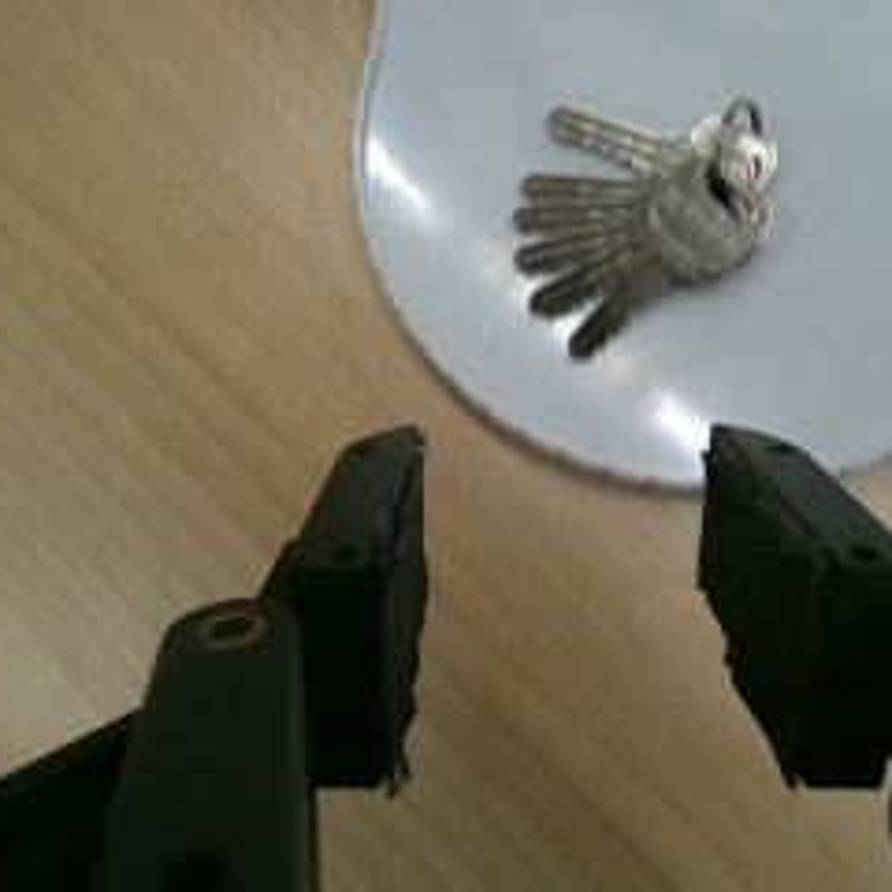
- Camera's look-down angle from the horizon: 77 deg
